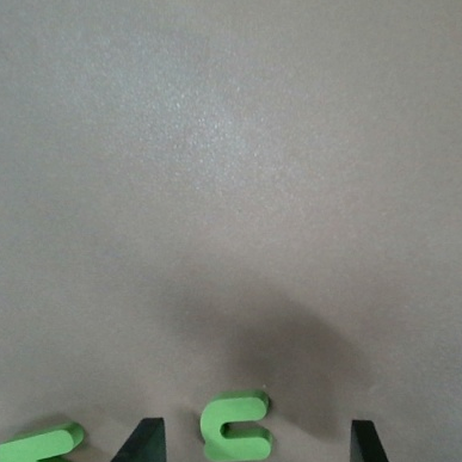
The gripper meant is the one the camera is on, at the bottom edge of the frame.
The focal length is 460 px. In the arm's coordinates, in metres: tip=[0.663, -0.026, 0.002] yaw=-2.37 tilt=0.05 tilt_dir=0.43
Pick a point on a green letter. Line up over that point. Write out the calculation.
Green letter: at (214, 427)
Where the gripper would land: (256, 456)
Error right in the picture ≈ -0.015 m
Error up in the picture ≈ 0.010 m
Picture right, in the arm's axes = (cos(yaw), sin(yaw)) = (cos(-2.37), sin(-2.37)) = (-0.717, -0.697)
Picture up, in the arm's axes = (-sin(yaw), cos(yaw)) = (0.697, -0.717)
Move = error right · picture right + error up · picture up = -0.015 · (-0.717, -0.697) + 0.010 · (0.697, -0.717) = (0.018, 0.003) m
New position = tip + move = (0.663, -0.026) + (0.018, 0.003) = (0.681, -0.023) m
Distance to move = √(0.018² + 0.003²) = 0.018 m
Already lined up (within 0.02 m)? 0.018 < 0.02, so yes
